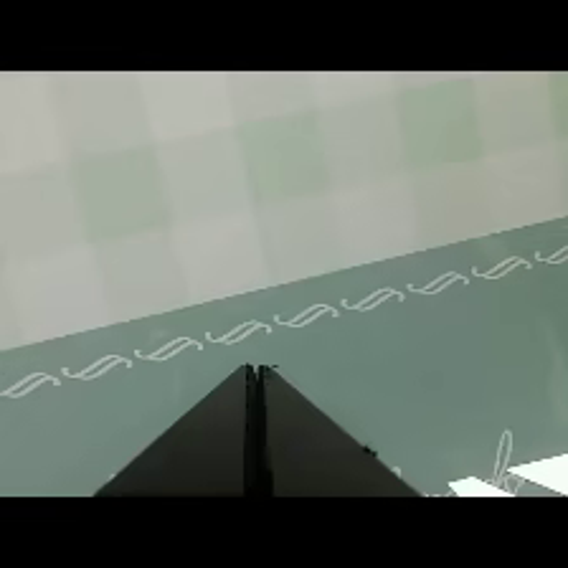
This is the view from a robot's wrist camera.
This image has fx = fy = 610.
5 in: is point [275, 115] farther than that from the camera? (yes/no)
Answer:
yes
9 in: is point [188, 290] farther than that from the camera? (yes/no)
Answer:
yes
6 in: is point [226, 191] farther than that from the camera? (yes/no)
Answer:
yes
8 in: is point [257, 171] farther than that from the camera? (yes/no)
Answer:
yes
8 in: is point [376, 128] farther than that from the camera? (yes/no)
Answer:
yes
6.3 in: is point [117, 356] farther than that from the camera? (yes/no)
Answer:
yes
